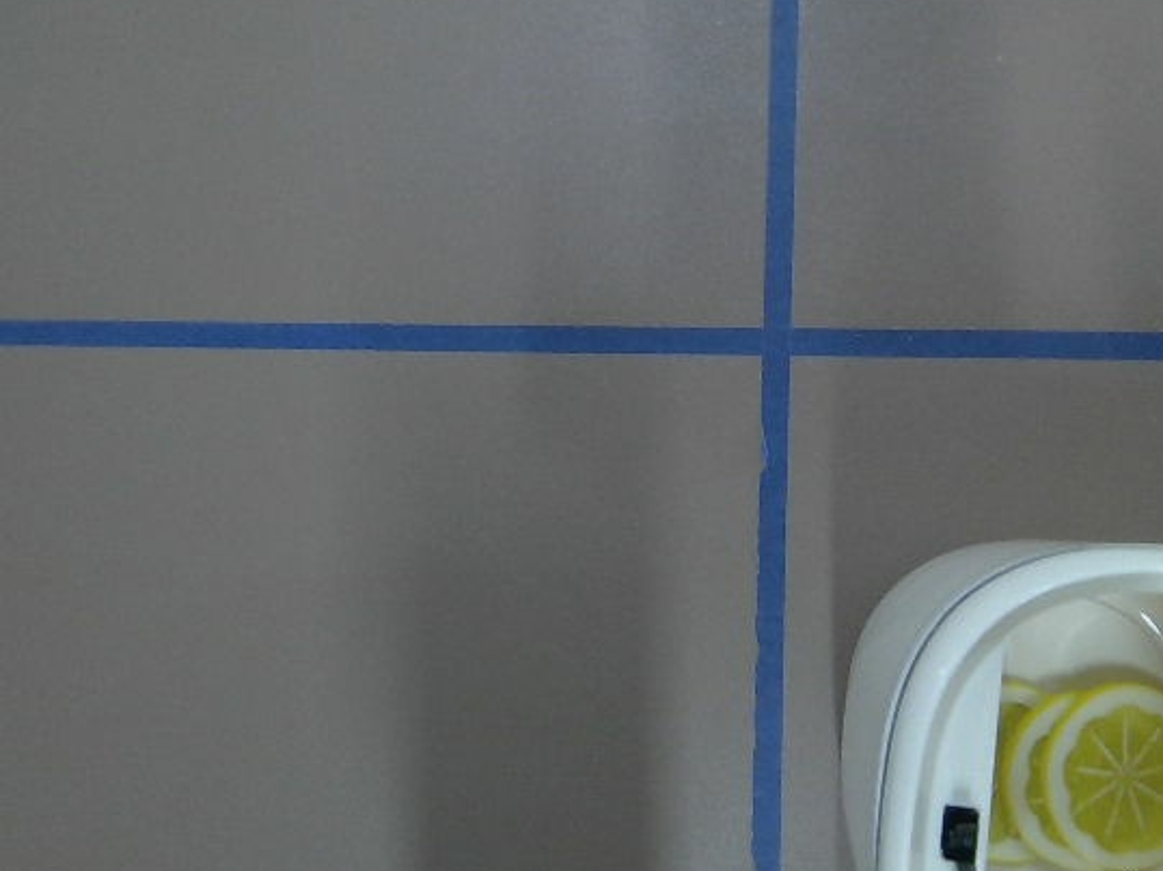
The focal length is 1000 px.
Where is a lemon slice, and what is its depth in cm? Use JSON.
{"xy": [1123, 764], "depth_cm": 32.7}
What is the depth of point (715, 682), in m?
0.355
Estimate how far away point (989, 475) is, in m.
0.352
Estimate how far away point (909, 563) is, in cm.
35.2
